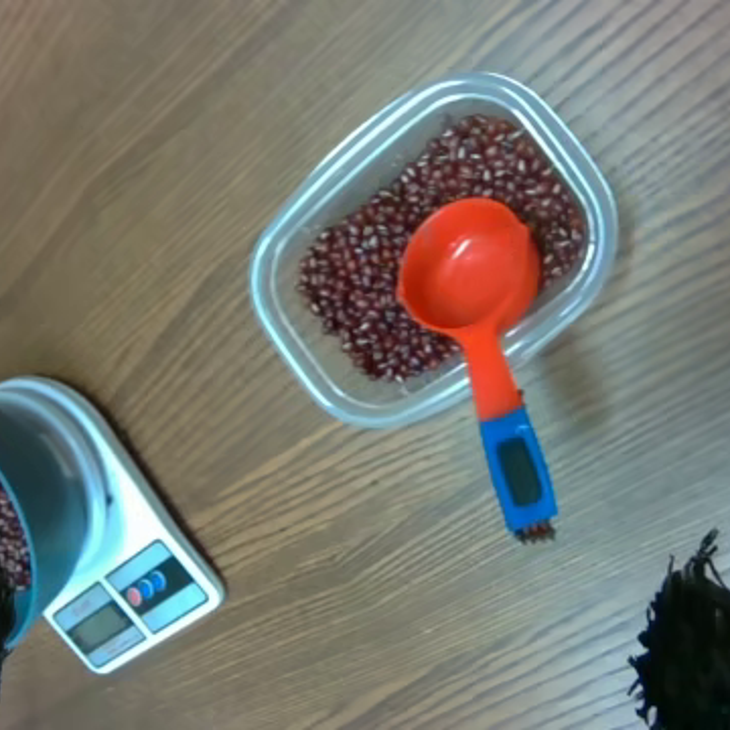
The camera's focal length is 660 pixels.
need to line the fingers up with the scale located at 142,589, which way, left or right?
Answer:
Left.
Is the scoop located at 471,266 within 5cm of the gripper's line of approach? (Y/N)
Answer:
N.
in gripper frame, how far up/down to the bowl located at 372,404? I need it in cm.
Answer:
Down by 8cm.
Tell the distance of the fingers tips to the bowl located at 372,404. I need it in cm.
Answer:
22cm.
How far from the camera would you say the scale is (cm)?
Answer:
46cm.
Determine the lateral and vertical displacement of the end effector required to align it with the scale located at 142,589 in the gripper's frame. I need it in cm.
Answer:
Left by 14cm and down by 27cm.
